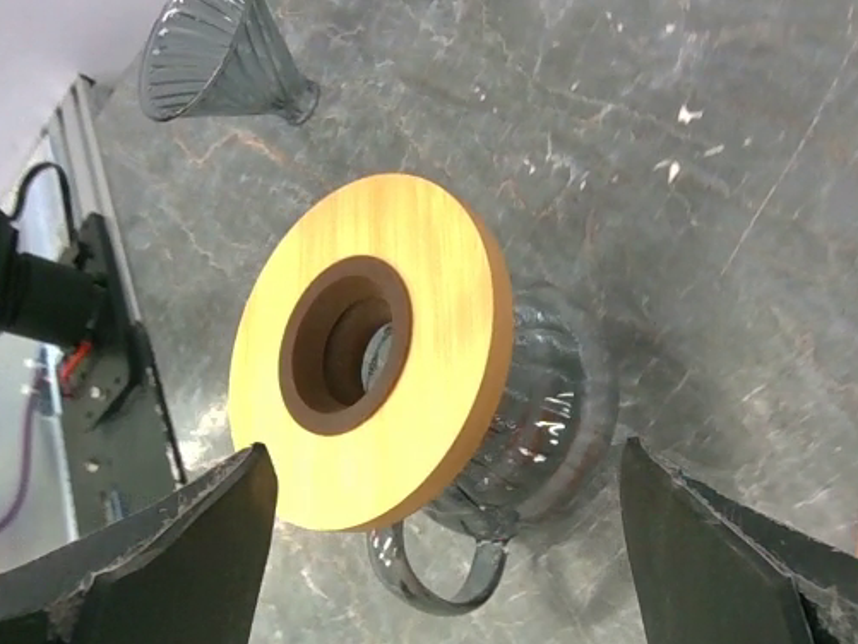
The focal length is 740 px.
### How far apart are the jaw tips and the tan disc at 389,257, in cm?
10.8

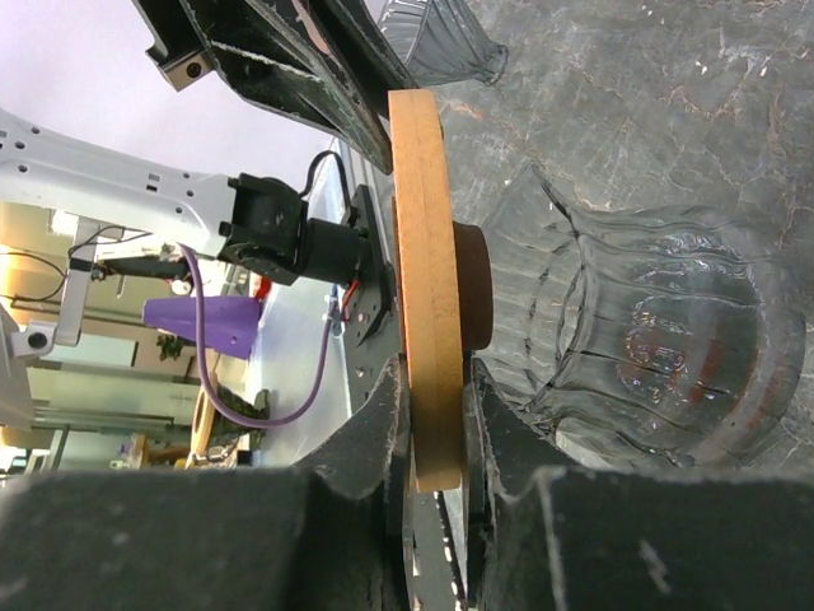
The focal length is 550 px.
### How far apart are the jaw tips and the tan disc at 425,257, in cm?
4.3

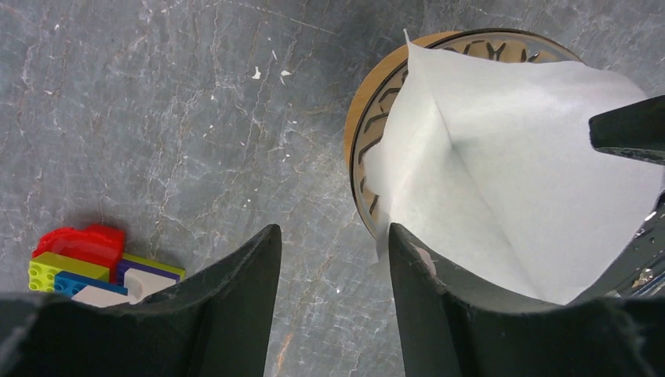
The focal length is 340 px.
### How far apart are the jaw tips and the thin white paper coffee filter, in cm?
8.3

